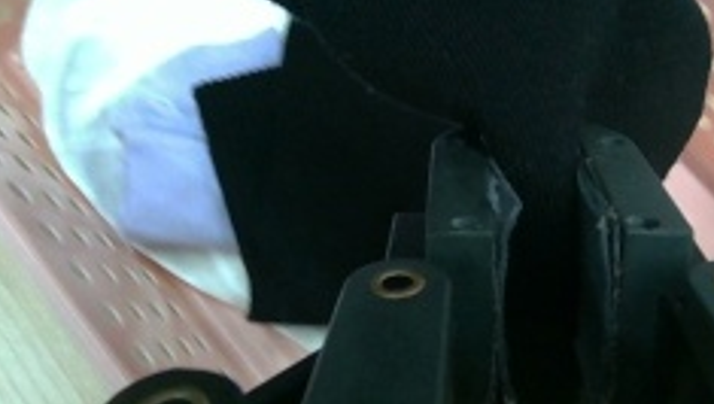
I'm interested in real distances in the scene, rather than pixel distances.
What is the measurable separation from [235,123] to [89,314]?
0.298ft

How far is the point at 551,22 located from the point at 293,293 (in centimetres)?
17.3

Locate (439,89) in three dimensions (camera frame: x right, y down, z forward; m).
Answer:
(0.012, -0.017, 0.097)

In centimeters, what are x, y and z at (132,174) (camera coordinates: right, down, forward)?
(-7.7, -1.0, 24.8)

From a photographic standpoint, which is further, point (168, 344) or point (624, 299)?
point (168, 344)

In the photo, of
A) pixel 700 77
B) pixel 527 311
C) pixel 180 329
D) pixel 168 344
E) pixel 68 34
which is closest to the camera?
pixel 527 311

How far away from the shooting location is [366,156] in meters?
0.251

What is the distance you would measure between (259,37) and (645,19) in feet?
0.607

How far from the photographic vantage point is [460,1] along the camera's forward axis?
0.094 metres

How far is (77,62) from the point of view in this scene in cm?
26.4

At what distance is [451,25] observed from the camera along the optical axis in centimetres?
9.4

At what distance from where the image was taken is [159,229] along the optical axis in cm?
24.7

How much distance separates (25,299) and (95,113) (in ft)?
0.247

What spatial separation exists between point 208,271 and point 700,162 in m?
0.200

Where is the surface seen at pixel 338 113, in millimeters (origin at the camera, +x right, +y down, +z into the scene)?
(-6, -34, 254)

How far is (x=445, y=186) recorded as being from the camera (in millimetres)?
87

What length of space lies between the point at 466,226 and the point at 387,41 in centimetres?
3.4

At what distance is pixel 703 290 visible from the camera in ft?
0.211

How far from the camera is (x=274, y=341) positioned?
10.34 inches

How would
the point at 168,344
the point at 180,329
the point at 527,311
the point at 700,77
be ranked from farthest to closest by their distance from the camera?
the point at 180,329 → the point at 168,344 → the point at 700,77 → the point at 527,311

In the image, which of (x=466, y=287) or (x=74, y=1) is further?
(x=74, y=1)

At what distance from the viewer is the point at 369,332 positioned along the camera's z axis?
65 mm

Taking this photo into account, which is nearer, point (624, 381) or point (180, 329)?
point (624, 381)
